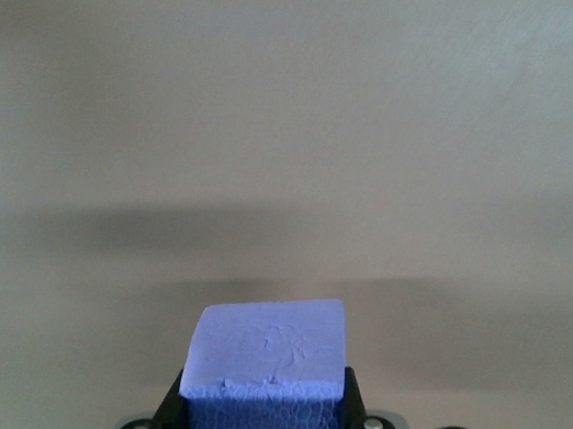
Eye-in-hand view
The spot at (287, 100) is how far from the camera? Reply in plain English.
25.1 centimetres from the camera.
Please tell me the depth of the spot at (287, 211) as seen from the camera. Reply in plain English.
26.2 centimetres or so.
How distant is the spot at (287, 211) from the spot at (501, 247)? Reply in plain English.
It's about 12.9 centimetres.
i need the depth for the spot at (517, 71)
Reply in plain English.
That's 23.0 centimetres.
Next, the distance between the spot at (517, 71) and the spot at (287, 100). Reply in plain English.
I'd say 12.8 centimetres.
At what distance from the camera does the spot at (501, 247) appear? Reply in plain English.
Its depth is about 24.7 centimetres.
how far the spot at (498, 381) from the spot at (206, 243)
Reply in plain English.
Somewhere around 20.6 centimetres.
